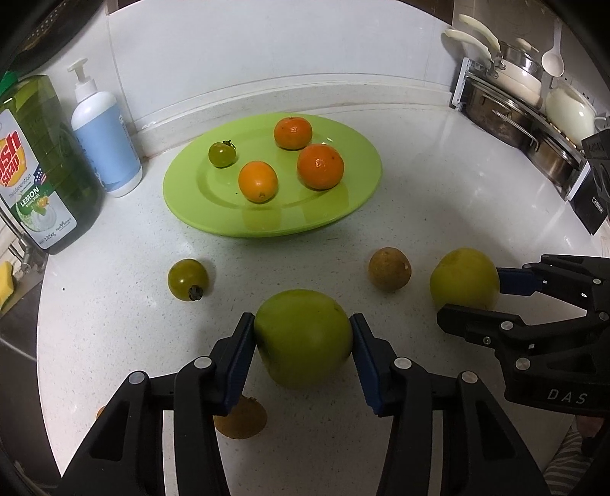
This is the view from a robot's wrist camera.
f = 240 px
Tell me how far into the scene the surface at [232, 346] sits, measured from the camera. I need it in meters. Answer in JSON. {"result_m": 0.087}
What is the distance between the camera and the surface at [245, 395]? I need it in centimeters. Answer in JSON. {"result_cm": 11.5}
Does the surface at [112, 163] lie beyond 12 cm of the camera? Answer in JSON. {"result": true}
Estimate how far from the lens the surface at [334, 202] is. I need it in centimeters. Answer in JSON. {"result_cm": 18.0}
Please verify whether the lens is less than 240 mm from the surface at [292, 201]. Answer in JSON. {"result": true}
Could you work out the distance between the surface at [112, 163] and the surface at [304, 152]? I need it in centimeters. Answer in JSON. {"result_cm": 21.5}
